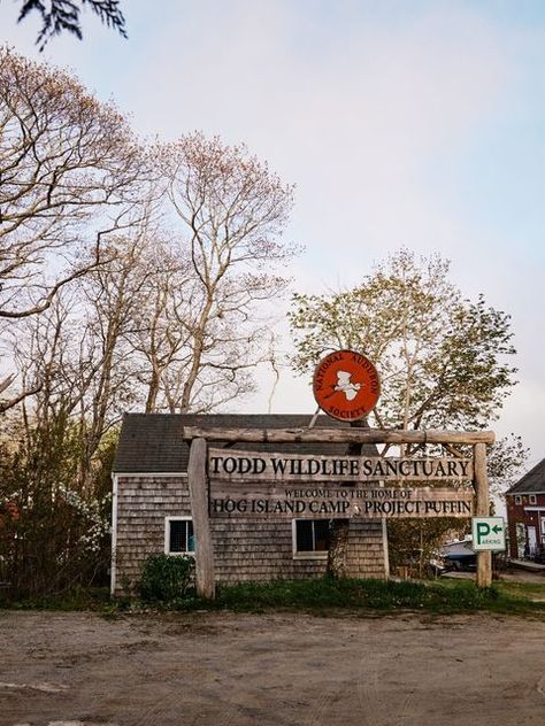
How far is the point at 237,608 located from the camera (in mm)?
12258

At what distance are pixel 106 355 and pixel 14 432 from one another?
262 inches

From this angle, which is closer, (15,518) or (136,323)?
(15,518)

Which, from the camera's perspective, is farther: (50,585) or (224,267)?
(224,267)

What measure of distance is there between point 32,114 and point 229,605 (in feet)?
52.5

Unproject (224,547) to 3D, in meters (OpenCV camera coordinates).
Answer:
(-1.27, 4.91, 18.88)

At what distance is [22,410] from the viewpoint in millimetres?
30391

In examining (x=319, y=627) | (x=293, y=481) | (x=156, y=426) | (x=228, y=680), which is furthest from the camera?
(x=156, y=426)

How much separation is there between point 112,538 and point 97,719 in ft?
45.8

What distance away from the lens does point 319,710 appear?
5883mm

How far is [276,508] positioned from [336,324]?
1922cm

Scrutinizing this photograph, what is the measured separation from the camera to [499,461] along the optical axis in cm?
3294

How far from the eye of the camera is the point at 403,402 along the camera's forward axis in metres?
31.7

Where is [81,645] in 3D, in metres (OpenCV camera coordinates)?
(-2.40, 3.53, 8.88)

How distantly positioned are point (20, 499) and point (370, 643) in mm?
8247

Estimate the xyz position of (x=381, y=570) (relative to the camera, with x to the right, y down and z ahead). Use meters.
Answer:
(2.95, 5.63, 19.25)

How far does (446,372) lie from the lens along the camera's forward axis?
1236 inches

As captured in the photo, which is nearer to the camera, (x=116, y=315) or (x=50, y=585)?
(x=50, y=585)

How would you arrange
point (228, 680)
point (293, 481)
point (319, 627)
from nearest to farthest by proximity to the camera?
point (228, 680) → point (319, 627) → point (293, 481)

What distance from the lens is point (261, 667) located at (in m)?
7.57

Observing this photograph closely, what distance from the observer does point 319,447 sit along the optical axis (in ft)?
70.9

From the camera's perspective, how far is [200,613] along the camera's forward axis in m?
11.8

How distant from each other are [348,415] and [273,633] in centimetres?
612
